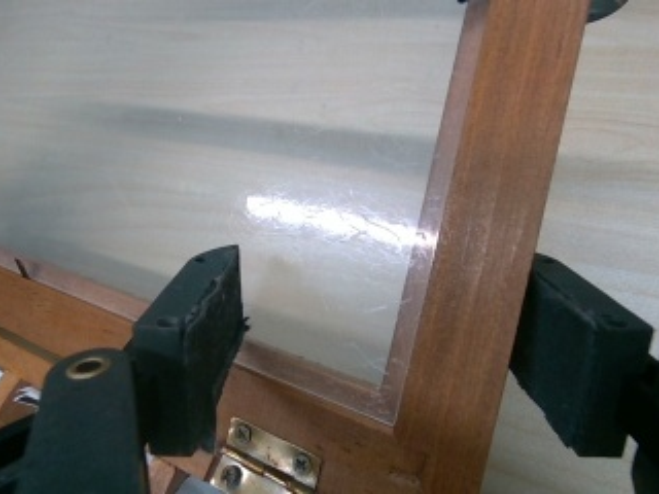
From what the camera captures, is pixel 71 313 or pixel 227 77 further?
pixel 227 77

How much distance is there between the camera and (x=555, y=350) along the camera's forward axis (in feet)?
0.24

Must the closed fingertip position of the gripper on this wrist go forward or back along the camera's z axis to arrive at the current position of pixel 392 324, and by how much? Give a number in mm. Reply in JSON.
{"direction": "forward", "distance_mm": 45}

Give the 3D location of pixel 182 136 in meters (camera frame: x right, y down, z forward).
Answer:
(-0.080, -0.060, 0.243)

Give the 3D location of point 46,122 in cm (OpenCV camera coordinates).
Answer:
(-18.6, -8.2, 29.2)

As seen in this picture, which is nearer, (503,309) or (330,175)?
(503,309)

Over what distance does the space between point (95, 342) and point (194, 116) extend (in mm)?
167

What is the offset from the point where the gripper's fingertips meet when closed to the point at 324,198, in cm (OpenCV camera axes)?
(-1.1, -2.7, 8.1)

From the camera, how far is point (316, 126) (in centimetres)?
21.6

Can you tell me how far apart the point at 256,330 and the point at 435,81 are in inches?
5.41

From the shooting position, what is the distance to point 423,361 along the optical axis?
79mm

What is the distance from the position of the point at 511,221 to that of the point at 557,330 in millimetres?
20

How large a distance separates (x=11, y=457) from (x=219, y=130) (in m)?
0.20

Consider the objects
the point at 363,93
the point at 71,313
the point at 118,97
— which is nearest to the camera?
the point at 71,313

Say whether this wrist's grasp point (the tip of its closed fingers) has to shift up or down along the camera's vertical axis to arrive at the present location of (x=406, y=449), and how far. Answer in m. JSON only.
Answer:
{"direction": "down", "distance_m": 0.030}

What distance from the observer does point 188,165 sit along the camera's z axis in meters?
0.23

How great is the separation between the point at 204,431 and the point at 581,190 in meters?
0.15

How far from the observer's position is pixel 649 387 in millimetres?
64

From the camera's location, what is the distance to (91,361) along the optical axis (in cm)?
6.5

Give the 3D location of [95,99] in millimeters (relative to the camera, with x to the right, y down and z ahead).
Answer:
(-151, -95, 287)

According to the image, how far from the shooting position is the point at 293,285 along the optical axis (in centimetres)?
17.8

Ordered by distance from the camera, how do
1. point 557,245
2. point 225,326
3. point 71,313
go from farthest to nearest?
point 557,245
point 71,313
point 225,326

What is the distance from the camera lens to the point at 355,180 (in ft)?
0.64

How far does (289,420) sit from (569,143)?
151 millimetres

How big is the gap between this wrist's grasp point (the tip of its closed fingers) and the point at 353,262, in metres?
0.06

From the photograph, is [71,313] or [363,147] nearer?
[71,313]

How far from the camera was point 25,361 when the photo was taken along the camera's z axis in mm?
126
